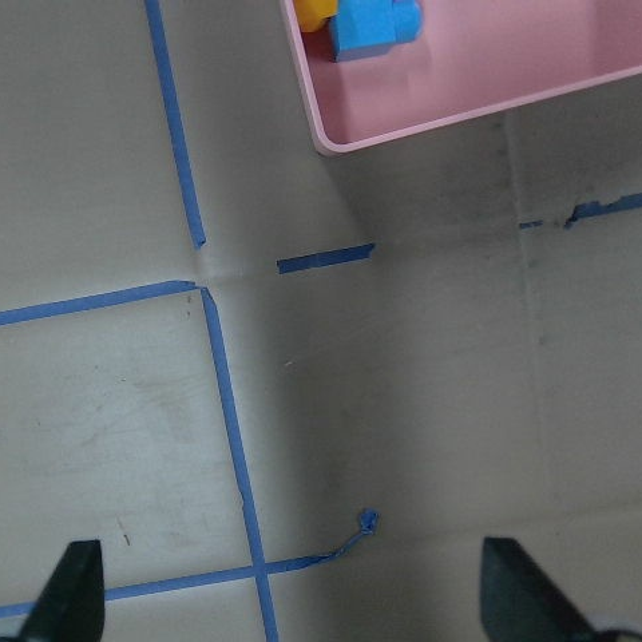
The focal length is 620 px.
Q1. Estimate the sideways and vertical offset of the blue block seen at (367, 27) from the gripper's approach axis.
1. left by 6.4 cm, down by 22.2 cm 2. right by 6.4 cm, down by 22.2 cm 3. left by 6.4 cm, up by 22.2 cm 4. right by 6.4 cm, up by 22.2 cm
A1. 4.

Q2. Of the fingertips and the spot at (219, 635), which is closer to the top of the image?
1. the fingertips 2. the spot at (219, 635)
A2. 1.

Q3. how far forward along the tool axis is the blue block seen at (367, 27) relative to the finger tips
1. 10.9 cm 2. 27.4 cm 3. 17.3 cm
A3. 2.

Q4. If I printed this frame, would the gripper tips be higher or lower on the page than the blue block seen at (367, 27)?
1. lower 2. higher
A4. 1.

